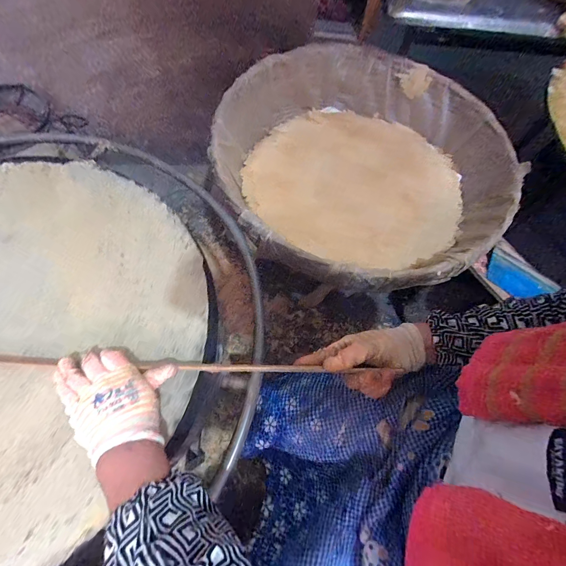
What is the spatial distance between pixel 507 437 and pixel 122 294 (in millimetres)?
490

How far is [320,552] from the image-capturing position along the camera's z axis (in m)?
0.419

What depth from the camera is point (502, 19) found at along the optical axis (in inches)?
34.09

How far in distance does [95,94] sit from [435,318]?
1.234 m

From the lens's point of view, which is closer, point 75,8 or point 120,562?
point 120,562

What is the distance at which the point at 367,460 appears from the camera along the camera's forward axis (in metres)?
0.425

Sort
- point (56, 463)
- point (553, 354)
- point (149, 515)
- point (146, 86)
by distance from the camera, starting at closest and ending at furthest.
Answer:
point (553, 354) → point (149, 515) → point (56, 463) → point (146, 86)

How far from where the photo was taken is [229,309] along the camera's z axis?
1016 mm

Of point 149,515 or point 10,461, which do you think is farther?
point 10,461

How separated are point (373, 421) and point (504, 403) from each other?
0.226 meters

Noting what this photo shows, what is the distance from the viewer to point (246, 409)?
43.1 cm

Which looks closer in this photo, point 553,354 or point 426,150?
point 553,354

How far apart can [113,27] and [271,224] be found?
73.9 cm

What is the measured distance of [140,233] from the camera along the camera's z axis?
19.53 inches

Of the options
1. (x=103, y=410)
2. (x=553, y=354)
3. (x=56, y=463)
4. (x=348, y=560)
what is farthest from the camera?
(x=348, y=560)

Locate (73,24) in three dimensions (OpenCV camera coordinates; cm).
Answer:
(-59.6, -73.4, 83.8)

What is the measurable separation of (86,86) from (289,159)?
0.733 m

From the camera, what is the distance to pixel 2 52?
0.872 meters

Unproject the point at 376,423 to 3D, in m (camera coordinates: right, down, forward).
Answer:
(0.137, 0.204, 0.429)

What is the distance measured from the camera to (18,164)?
542 mm

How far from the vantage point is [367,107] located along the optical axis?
99.5cm

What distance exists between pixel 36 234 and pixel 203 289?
0.295 metres

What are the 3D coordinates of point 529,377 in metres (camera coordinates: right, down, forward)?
(0.188, 0.072, 0.225)
